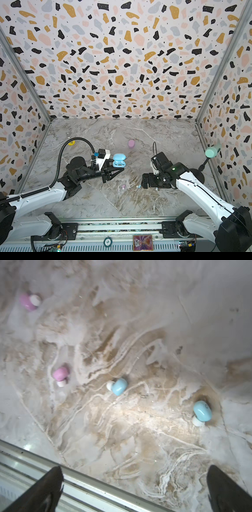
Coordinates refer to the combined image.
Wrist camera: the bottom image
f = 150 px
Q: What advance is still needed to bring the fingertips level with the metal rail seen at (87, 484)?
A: 3.6 inches.
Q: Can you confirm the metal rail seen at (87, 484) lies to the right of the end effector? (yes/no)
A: No.
